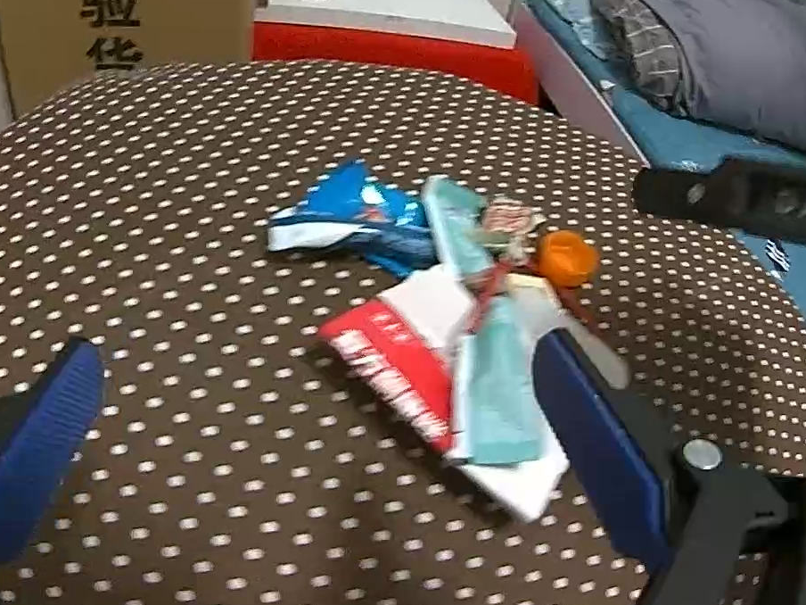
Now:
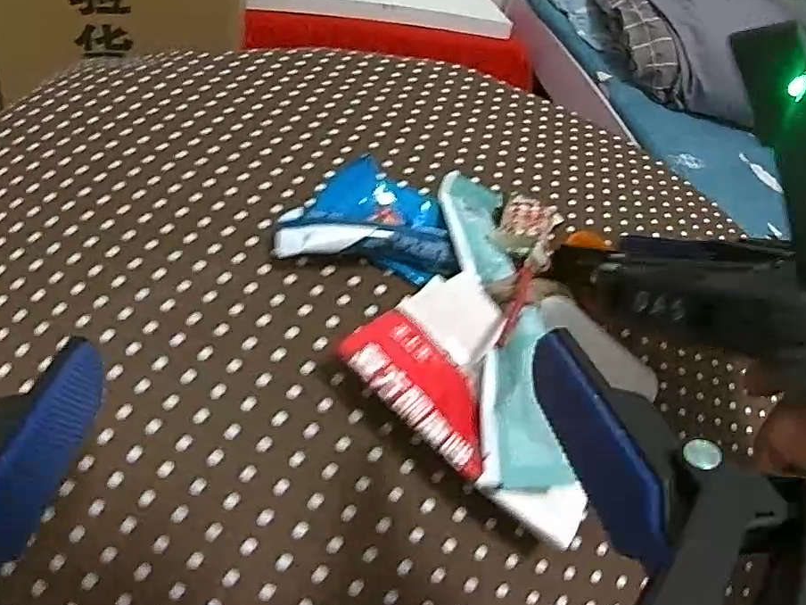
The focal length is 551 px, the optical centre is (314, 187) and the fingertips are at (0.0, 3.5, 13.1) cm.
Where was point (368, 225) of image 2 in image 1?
[356, 223]
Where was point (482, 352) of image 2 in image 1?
[457, 337]
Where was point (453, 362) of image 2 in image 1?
[429, 346]
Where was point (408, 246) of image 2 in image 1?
[393, 242]
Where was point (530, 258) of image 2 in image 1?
[506, 253]
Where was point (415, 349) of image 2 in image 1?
[394, 334]
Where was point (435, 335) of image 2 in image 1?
[413, 322]
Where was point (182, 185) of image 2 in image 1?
[185, 187]
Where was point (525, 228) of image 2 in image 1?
[503, 225]
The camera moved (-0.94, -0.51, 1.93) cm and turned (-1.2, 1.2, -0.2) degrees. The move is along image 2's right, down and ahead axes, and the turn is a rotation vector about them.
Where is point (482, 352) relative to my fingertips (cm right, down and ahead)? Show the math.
In image 1: (457, 337)
Lens distortion: too large to triangulate
Depth ≈ 18.5 cm
Right of the camera ≈ 6.1 cm
Down from the camera ≈ 5.9 cm
Offset = (right, down, depth) - fingertips = (6.1, 5.9, 18.5) - (0.0, 3.5, 13.1) = (6.1, 2.4, 5.4) cm
Is that point where the fingertips would close? no
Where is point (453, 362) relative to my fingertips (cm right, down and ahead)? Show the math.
In image 1: (429, 346)
Lens distortion: too large to triangulate
Depth ≈ 18.2 cm
Right of the camera ≈ 4.9 cm
Down from the camera ≈ 6.2 cm
Offset = (right, down, depth) - fingertips = (4.9, 6.2, 18.2) - (0.0, 3.5, 13.1) = (4.9, 2.7, 5.1) cm
Is that point where the fingertips would close? no
